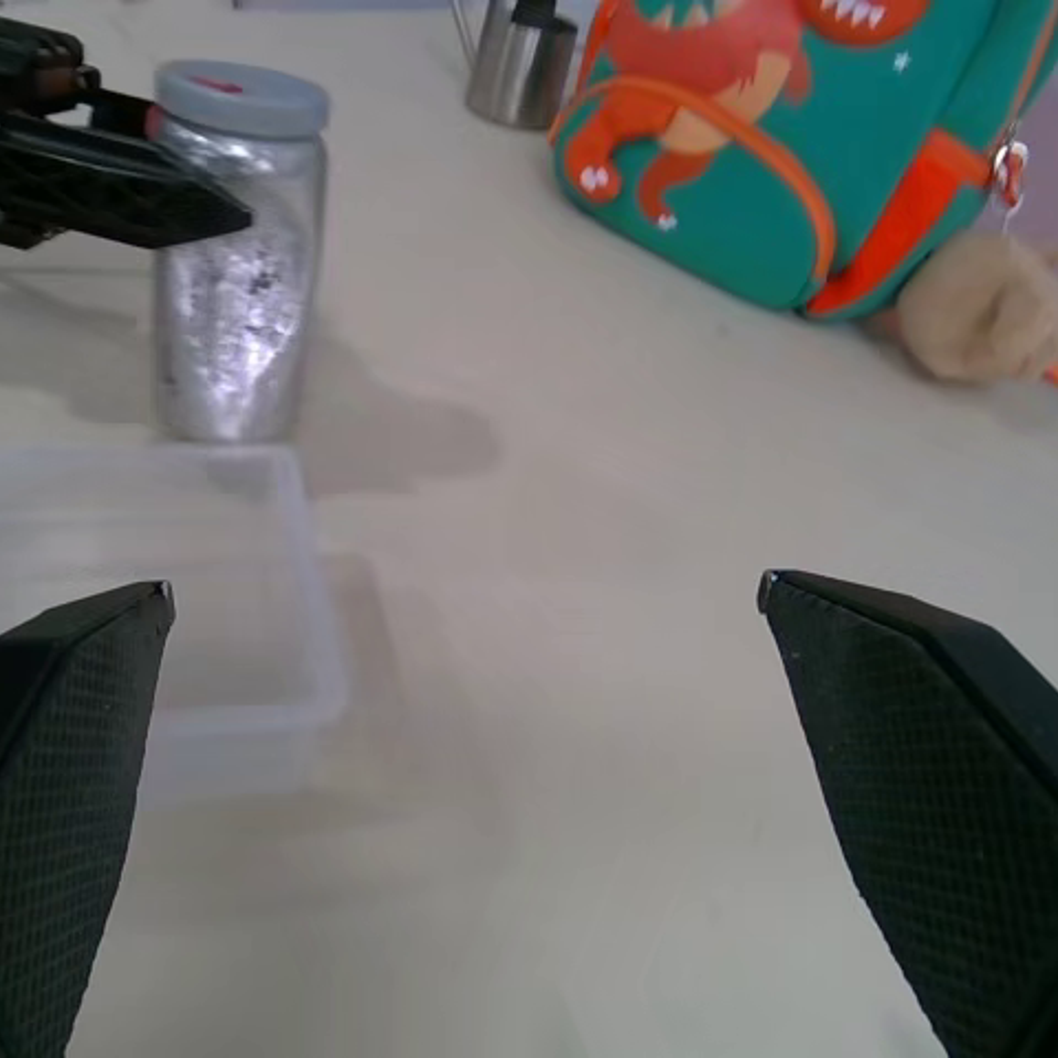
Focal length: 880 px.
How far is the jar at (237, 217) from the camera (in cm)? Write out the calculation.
Actual size: about 12.9 cm
Endpoints: (231, 444), (242, 65)
Size in the image = sqrt((242 - 231)^2 + (444 - 65)^2) = 379 px
Depth = focal length * actual size / size in the image = 880 * 12.9 / 379 = 30.0 cm
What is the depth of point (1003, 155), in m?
0.445
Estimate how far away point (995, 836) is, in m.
0.064
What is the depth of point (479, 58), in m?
0.658
